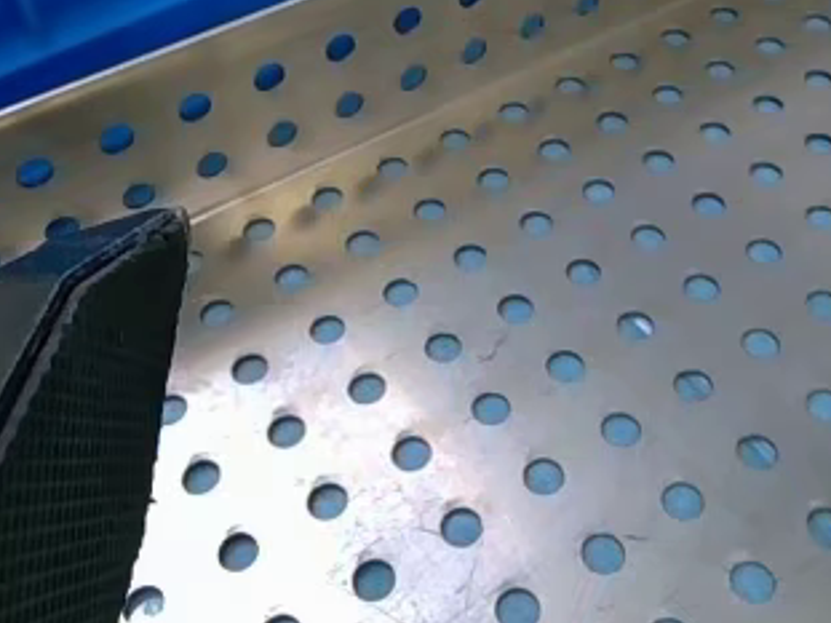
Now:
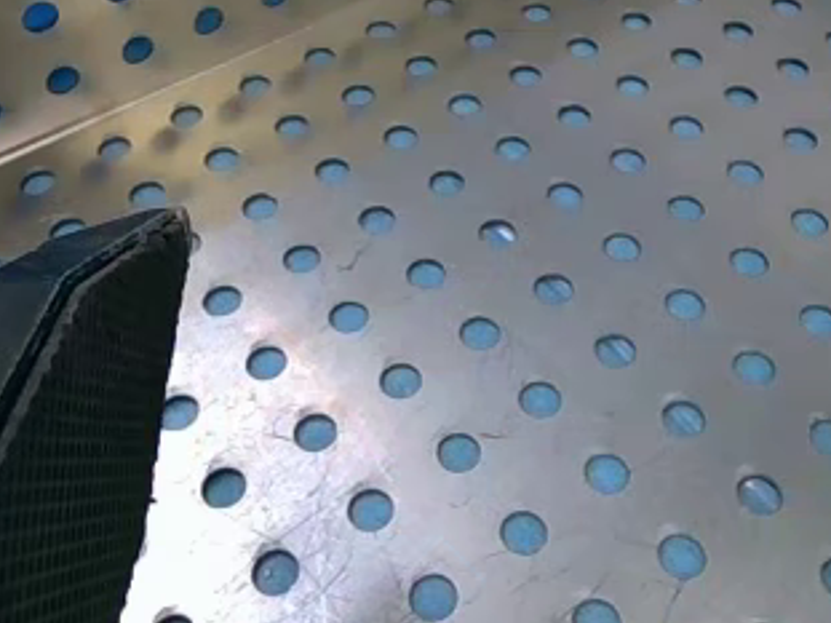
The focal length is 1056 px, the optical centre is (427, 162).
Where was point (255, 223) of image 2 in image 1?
[396, 308]
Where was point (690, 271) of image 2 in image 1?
[830, 369]
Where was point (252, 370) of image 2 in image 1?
[398, 459]
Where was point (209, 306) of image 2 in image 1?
[355, 391]
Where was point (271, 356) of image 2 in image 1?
[415, 445]
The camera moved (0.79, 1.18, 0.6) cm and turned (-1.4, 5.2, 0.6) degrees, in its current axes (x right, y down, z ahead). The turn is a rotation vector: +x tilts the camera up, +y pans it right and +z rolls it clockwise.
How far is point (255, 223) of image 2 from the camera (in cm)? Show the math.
In image 1: (396, 308)
Lens distortion: small
Without the rotation = (396, 308) rotated by (1.4, -5.2, -0.6) degrees = (301, 283)
Disparity in y = 283 − 223 = 60 px
Pixels from centre = 283 − 162 = 121 px
Depth = (focal length × move down − pixels from centre × move ahead) ÷ disparity = (1056 × 1.18 − 121 × 0.6) ÷ 60 = (1246.08 − 72.6) ÷ 60 = 1173.48 ÷ 60 = 19.6 cm
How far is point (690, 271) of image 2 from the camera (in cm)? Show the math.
In image 1: (830, 369)
Lens distortion: small
Without the rotation = (830, 369) rotated by (1.4, -5.2, -0.6) degrees = (724, 333)
Disparity in y = 333 − 271 = 62 px
Pixels from centre = 333 − 162 = 171 px
Depth = (focal length × move down − pixels from centre × move ahead) ÷ disparity = (1056 × 1.18 − 171 × 0.6) ÷ 62 = (1246.08 − 102.6) ÷ 62 = 1143.48 ÷ 62 = 18.4 cm
